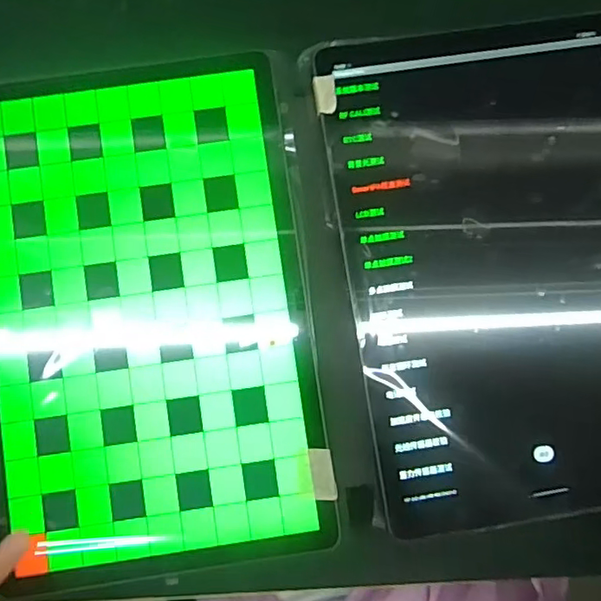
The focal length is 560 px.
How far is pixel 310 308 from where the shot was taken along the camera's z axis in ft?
0.95

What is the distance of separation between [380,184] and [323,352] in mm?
92

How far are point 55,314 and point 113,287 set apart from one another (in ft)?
0.10

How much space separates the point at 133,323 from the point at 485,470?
0.19 meters

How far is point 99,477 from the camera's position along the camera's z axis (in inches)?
10.66

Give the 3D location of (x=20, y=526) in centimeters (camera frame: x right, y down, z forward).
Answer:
(-13.6, 11.0, 26.6)

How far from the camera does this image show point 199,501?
271mm

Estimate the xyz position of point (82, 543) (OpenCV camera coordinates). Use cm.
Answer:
(-10.6, 11.8, 26.8)

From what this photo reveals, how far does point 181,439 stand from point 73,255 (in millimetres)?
108

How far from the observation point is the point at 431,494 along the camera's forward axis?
10.93 inches

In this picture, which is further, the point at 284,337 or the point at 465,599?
the point at 465,599

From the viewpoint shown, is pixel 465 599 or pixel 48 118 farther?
pixel 465 599

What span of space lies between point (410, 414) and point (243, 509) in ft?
0.31

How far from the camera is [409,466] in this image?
0.916ft

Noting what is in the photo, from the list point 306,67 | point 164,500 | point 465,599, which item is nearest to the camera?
point 164,500

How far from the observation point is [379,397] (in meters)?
0.28

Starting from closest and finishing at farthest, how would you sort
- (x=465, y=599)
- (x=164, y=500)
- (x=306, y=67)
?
1. (x=164, y=500)
2. (x=306, y=67)
3. (x=465, y=599)

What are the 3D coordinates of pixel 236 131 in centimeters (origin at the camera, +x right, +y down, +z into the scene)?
(-3.3, -8.7, 29.2)

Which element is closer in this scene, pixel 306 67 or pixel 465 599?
pixel 306 67

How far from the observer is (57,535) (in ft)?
0.88

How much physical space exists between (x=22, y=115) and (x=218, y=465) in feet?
0.67

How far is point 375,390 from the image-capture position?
28.1cm

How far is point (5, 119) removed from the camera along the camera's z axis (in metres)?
0.29
